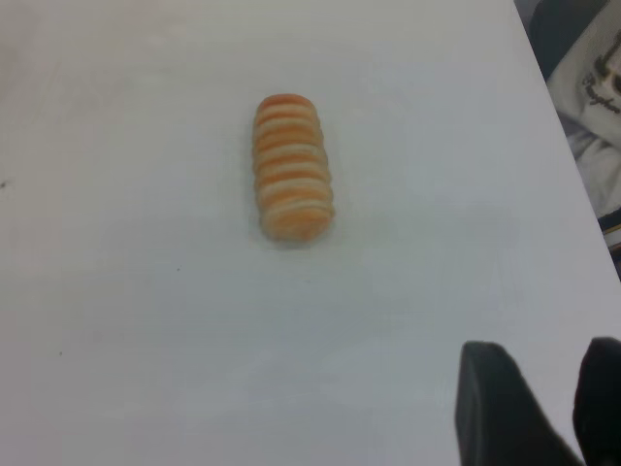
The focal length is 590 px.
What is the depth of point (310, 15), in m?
0.634
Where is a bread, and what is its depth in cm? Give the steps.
Position in the image: (292, 175)
Edges: (254, 172), (327, 164)
Apparent span = sqrt((327 - 254)^2 + (172 - 164)^2) = 73 px
True span ≈ 6.1 cm
Distance from the camera = focal length * true span / apparent span = 590 * 6.1 / 73 = 49.3 cm
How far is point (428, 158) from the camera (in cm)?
53.7
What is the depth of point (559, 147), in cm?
54.9
